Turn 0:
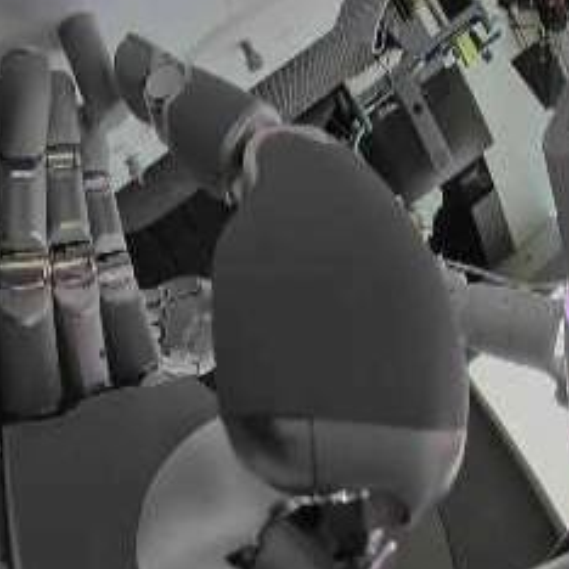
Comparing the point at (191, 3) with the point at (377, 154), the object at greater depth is the point at (377, 154).
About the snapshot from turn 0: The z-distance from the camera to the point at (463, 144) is 124.6 cm.
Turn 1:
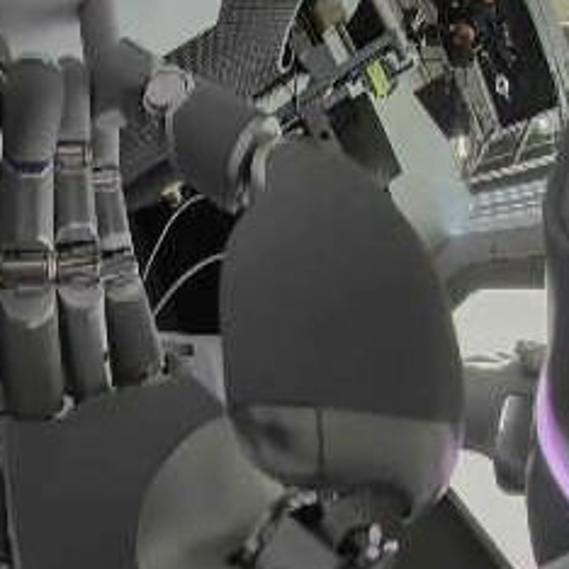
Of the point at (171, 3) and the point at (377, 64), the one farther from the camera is the point at (377, 64).
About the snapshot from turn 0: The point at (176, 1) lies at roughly 13.2 cm from the camera.
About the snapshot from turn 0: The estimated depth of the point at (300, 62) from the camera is 37.9 cm.
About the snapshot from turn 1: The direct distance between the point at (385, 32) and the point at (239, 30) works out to 113.4 cm.
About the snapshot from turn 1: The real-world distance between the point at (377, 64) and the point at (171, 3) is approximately 132.6 cm.
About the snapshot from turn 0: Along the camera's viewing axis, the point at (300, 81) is 46.2 cm out.
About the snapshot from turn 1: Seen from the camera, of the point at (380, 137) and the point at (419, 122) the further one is the point at (419, 122).
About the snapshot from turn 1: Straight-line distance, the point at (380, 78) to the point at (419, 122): 210.8 cm.
